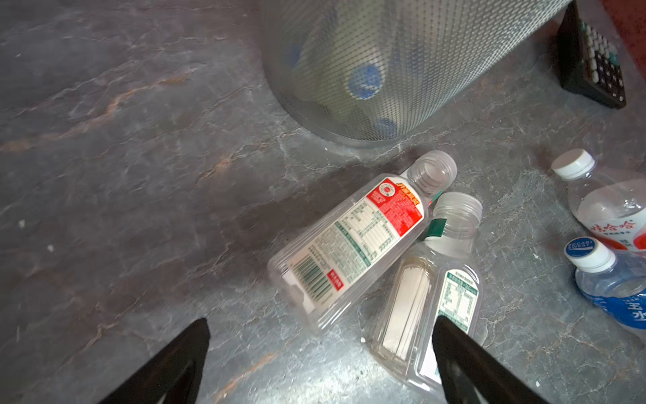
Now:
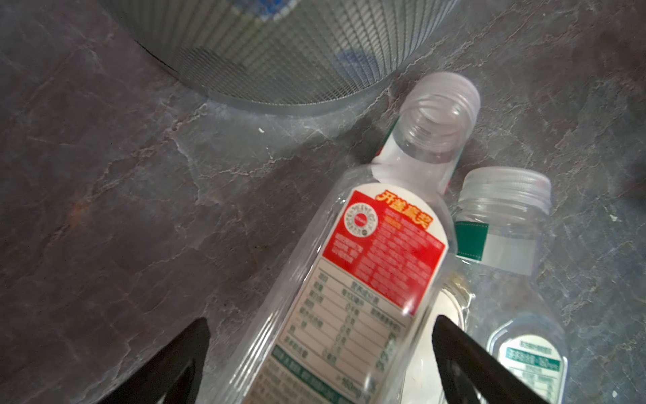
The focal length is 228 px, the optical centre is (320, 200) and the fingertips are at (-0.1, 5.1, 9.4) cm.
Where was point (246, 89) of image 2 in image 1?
[327, 124]
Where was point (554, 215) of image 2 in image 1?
[495, 243]
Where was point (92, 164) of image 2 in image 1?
[235, 143]
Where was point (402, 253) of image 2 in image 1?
[402, 209]
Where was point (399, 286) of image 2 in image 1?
[397, 221]
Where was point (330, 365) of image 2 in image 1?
[360, 237]
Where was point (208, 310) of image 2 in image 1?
[276, 239]
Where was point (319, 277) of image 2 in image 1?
[362, 203]
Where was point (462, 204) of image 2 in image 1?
[436, 210]
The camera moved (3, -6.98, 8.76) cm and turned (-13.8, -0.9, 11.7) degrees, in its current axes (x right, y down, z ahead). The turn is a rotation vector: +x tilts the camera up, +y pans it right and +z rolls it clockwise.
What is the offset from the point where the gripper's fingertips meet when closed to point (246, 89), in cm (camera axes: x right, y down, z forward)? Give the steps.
Same point in image 1: (327, 124)
Lens distortion: small
Without the rotation = (327, 124) rotated by (13.8, 0.9, -11.7) degrees = (308, 56)
Shift in x = 308 - 246 = 62 px
Pixels from centre = 308 - 320 = -12 px
Depth = (focal length * move right - pixels from centre * move ahead) / shift = (228 * 3 - (-12) * 8.76) / 62 = (684 - (-105.12)) / 62 = 789.12 / 62 = 12.7 cm
Right of the camera: about -4.2 cm
Down from the camera: about -5.8 cm
From the fingertips = (right, down, depth) - fingertips = (-4.2, -5.8, 12.7) - (-0.1, 5.1, 9.4) = (-4.1, -10.9, 3.3) cm
Would the fingertips close on that exact spot? no
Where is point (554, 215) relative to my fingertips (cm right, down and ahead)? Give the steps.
Same point in image 1: (495, 243)
Lens distortion: small
Without the rotation = (495, 243) rotated by (13.8, 0.9, -11.7) degrees = (501, 151)
Shift in y = 151 - 215 = -64 px
Pixels from centre = 151 - 200 = -49 px
Depth = (focal length * move down - pixels from centre * move ahead) / shift = (228 * (-6.98) - (-49) * 8.76) / (-64) = (-1591.44 - (-429.24)) / (-64) = -1162.2 / (-64) = 18.2 cm
Right of the camera: about 18.8 cm
Down from the camera: about 1.1 cm
From the fingertips = (right, down, depth) - fingertips = (18.8, 1.1, 18.2) - (-0.1, 5.1, 9.4) = (18.9, -4.0, 8.8) cm
Would the fingertips close on that exact spot? no
